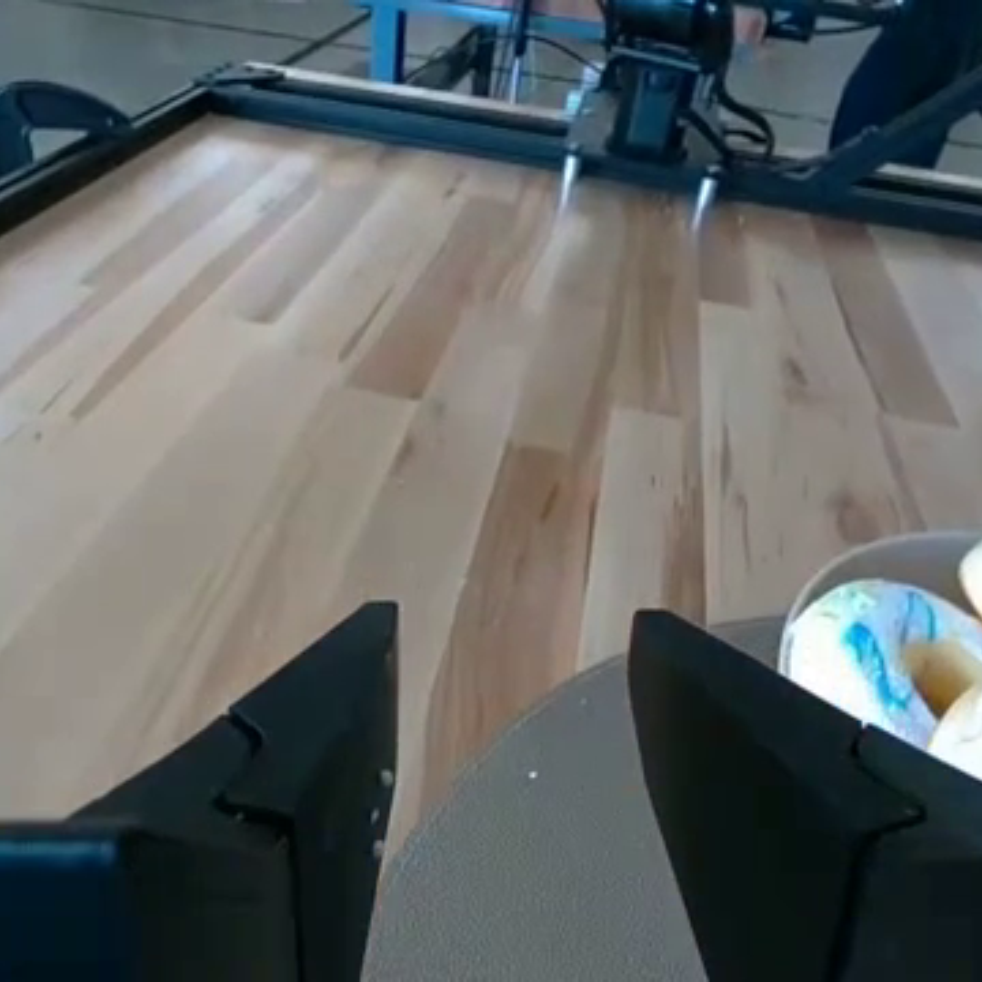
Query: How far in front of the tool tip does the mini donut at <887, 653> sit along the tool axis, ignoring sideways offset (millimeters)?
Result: 118
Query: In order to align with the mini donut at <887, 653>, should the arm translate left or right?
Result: right
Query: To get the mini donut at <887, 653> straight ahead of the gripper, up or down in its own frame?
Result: down
